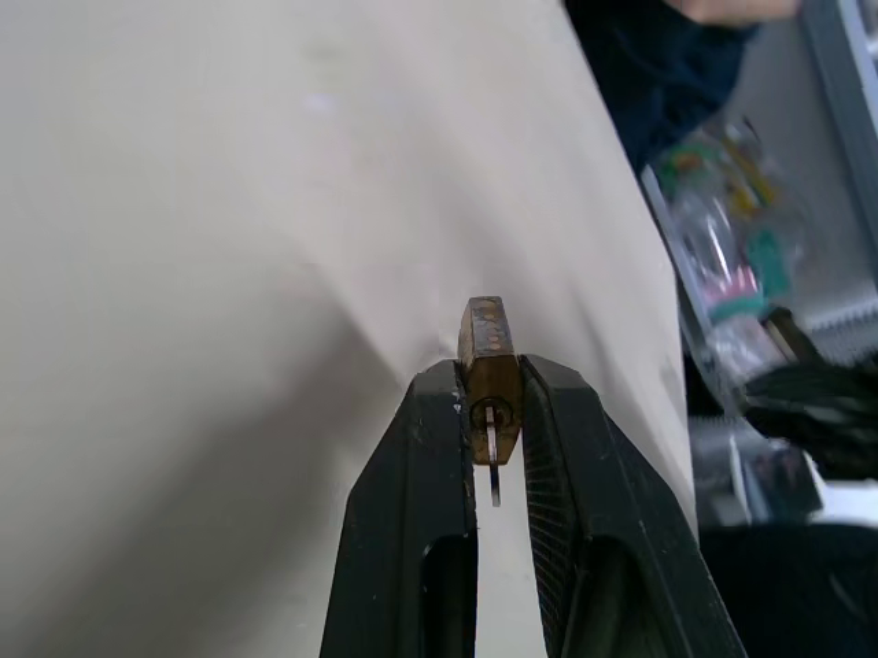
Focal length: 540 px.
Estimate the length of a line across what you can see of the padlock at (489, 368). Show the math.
Real size ≈ 3.5 cm
Edges: (480, 298), (503, 464)
Apparent size = sqrt((503 - 480)^2 + (464 - 298)^2) = 168 px
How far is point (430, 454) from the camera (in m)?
0.068
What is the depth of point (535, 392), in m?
0.083
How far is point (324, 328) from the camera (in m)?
0.104
